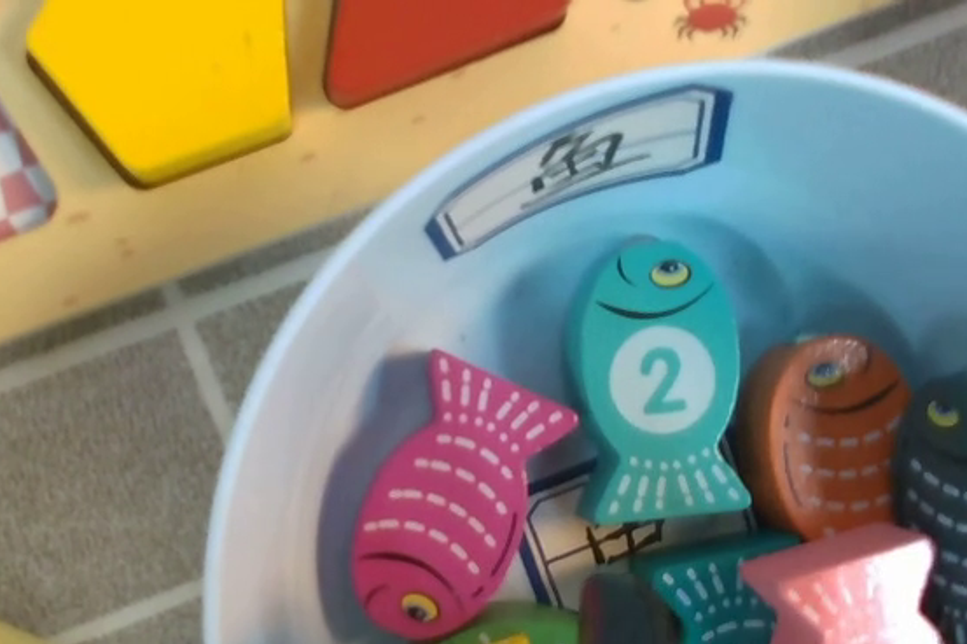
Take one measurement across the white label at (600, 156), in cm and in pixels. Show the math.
True span ~ 3.7 cm
Opposite edges: (430, 219), (726, 111)
Span in the image = sqrt((726 - 430)**2 + (219 - 111)**2) = 315 px
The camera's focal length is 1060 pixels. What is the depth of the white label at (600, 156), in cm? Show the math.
Depth = focal length * true span / span in the image = 1060 * 3.7 / 315 = 12.5 cm
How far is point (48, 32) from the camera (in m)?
0.144
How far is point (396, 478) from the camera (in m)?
0.149
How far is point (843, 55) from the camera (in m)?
0.168
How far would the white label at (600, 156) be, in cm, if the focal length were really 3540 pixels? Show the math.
Depth = focal length * true span / span in the image = 3540 * 3.7 / 315 = 41.6 cm
